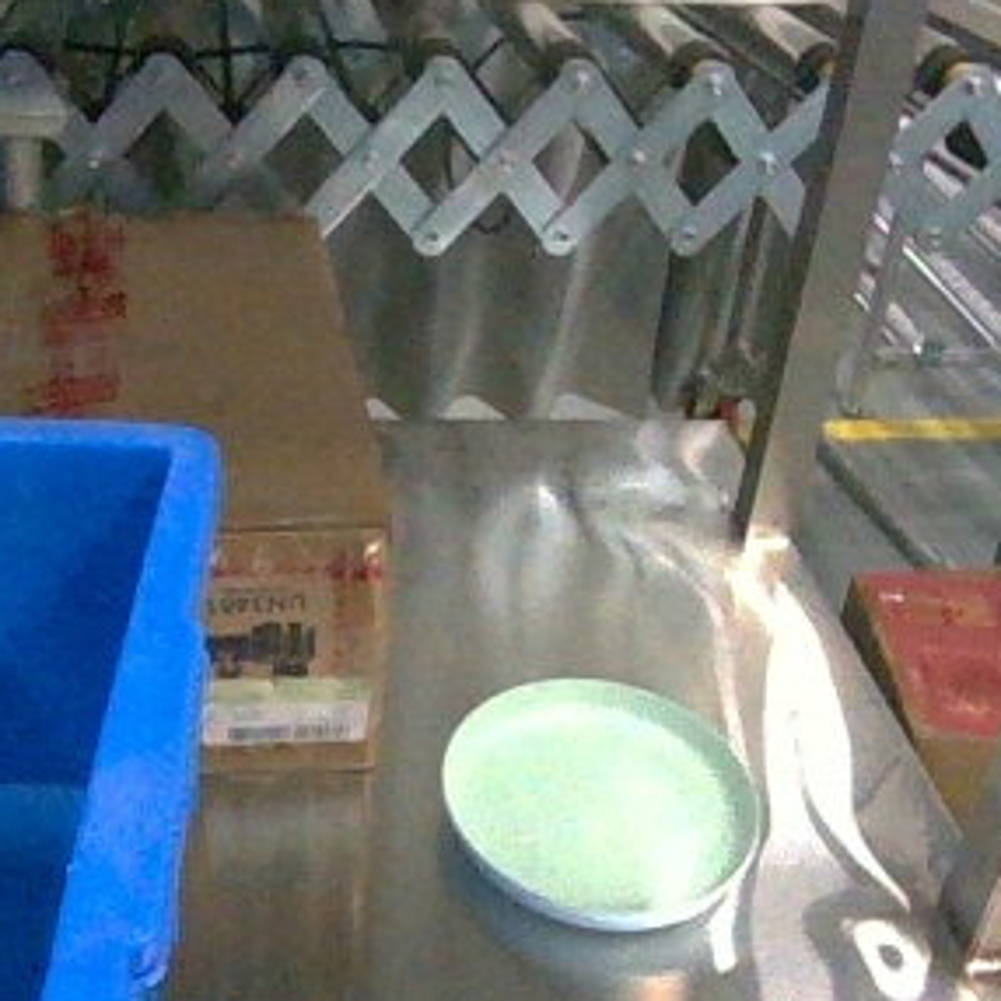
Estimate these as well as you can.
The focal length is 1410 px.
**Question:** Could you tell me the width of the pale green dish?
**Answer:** It measures about 184mm.

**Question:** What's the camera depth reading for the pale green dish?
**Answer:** The depth is 838mm.

